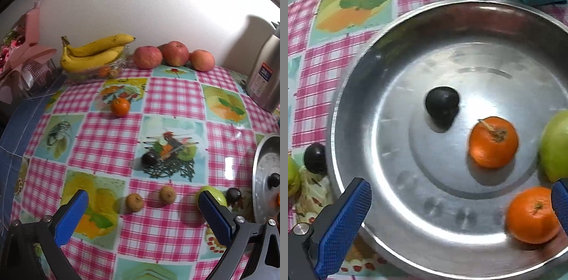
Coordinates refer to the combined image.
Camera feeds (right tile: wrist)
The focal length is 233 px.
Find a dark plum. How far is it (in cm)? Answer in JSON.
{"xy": [442, 103], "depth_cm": 17.5}
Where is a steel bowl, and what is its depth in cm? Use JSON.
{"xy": [400, 68], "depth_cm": 20.8}
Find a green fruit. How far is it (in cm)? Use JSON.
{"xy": [565, 145], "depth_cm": 14.6}
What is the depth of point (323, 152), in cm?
16.9
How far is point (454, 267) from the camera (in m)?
0.13
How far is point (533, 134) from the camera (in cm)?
18.5
